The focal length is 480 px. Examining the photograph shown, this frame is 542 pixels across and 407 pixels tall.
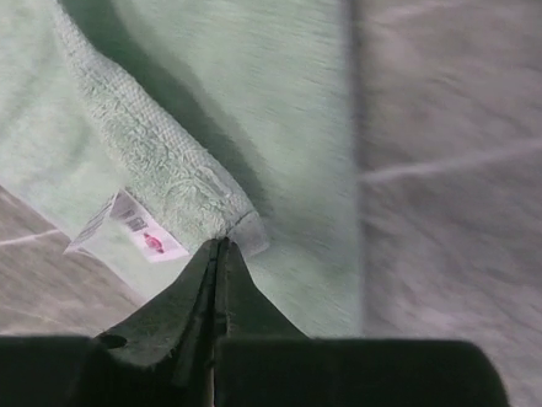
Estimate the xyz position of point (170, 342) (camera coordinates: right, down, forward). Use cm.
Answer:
(-1.6, 2.1, 7.4)

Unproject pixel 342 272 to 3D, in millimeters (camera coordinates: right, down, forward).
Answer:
(26, 25, 179)

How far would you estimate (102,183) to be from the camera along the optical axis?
19.0 cm

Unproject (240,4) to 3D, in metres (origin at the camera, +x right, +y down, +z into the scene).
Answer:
(-0.008, -0.052, 0.125)

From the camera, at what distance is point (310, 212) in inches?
6.48

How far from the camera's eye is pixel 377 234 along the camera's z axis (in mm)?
166

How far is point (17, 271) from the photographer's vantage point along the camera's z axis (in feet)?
0.86

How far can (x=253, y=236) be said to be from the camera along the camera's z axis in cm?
16.6

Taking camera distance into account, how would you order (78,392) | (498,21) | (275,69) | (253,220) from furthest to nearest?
(253,220) → (275,69) → (498,21) → (78,392)

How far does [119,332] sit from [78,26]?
0.345 feet

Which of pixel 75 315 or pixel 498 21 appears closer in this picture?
pixel 498 21

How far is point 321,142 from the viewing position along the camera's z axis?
0.478 ft

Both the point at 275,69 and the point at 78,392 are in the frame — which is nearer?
the point at 78,392

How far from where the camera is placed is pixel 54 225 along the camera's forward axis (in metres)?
0.22

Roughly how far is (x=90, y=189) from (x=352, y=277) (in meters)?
0.11

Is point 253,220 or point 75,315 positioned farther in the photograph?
point 75,315

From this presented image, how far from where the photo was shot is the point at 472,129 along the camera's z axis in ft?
0.43

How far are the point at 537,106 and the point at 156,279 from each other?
0.17m

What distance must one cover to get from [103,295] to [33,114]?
0.11 m

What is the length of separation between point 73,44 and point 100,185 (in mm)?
66

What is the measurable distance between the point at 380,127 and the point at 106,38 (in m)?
0.09

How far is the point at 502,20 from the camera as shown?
0.367ft

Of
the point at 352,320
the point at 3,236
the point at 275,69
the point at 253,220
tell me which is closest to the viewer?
the point at 275,69
